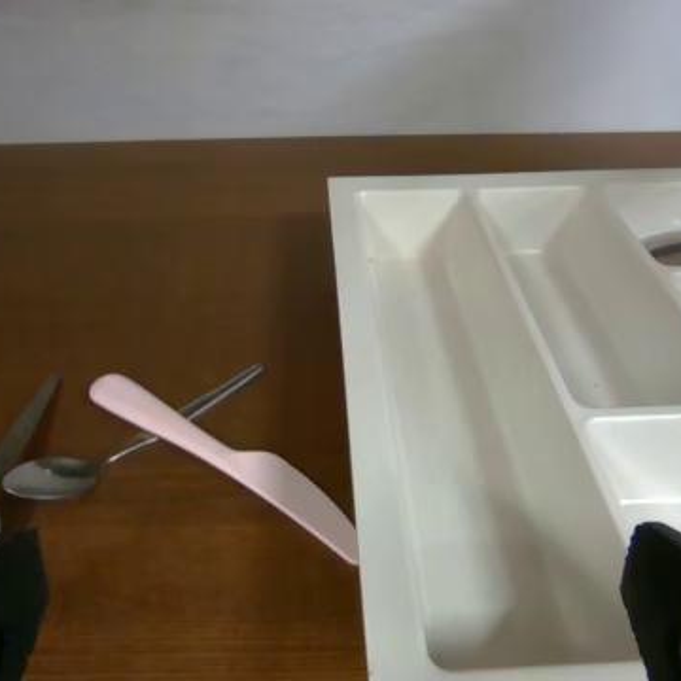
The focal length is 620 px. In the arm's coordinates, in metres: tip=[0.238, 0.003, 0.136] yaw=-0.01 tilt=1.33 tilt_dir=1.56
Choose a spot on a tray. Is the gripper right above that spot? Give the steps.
Tray: at (560, 419)
Spot straight below the gripper: below the image
Error right in the image ≈ 0.095 m
Error up in the image ≈ 0.127 m
Image right, in the arm's axes = (cos(yaw), sin(yaw)) = (cos(-0.01), sin(-0.01)) = (1.000, -0.010)
Image up, in the arm's axes = (-sin(yaw), cos(yaw)) = (0.010, 1.000)
Move = error right × image right + error up × image up = 0.095 × (1.000, -0.010) + 0.127 × (0.010, 1.000) = (0.096, 0.126) m
Target = tip + move = (0.238, 0.003) + (0.096, 0.126) = (0.334, 0.129) m
Length of the move = √(0.096² + 0.126²) = 0.158 m
Lined up (within 0.02 m)? 0.158 ≥ 0.02, so no
